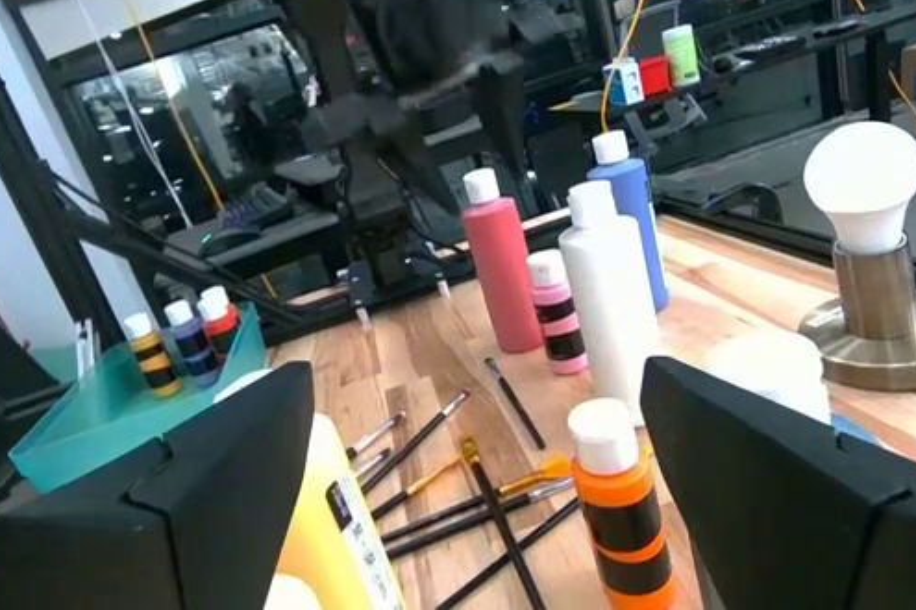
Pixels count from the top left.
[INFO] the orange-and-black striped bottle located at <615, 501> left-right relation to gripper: right
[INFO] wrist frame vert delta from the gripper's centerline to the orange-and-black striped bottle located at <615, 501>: 120 mm down
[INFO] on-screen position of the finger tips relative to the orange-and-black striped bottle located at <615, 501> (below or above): above
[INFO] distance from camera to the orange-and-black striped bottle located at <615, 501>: 250 mm
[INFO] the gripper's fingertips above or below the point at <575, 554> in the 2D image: above
